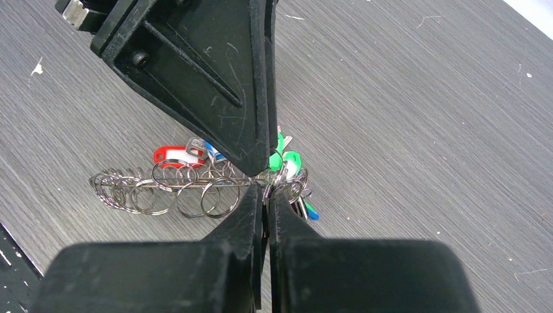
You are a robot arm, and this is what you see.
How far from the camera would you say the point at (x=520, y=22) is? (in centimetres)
45.6 centimetres.
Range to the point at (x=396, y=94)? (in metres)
0.355 metres.
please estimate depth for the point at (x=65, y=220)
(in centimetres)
23.7 centimetres.
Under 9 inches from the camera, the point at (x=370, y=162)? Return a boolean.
False
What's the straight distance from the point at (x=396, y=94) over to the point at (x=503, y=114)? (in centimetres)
16.0 centimetres.
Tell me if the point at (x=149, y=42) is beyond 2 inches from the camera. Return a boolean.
True
